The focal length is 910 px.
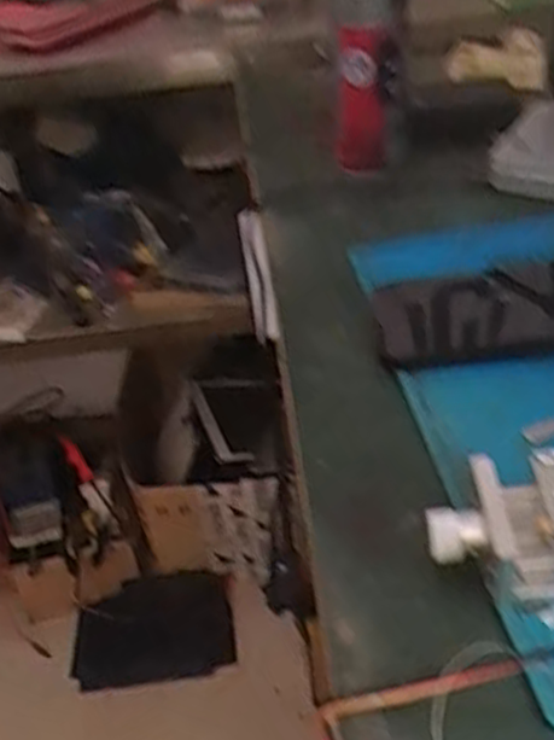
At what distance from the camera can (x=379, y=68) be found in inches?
23.75

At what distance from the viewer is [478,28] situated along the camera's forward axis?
802 mm

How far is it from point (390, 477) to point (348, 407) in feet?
0.184

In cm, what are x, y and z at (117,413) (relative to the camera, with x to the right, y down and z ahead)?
(-26.3, 7.4, 151.5)

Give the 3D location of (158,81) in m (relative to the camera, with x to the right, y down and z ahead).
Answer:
(-0.112, -0.272, 0.910)

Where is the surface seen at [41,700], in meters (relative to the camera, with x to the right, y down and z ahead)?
(-0.321, 0.450, 1.209)

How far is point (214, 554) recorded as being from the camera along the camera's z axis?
4.251 feet

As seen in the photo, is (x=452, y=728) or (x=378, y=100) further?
(x=378, y=100)

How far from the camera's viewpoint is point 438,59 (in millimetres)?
751

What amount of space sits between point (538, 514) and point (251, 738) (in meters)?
0.881

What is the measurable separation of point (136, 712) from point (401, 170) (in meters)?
0.859

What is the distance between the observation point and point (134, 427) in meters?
1.500

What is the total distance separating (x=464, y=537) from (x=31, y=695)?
1.019 metres

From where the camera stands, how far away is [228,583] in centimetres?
131.6

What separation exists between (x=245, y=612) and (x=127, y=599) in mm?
174

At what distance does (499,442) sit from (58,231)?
0.727 m

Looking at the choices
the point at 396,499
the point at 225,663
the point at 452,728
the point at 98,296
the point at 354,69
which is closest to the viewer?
the point at 452,728

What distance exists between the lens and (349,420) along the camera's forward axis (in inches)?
17.99

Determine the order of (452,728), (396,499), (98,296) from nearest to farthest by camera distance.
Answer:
(452,728), (396,499), (98,296)

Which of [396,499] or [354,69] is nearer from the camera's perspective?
[396,499]

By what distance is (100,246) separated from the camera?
1038 millimetres

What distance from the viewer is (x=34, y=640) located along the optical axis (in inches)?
50.10

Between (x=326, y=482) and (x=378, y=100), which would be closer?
(x=326, y=482)
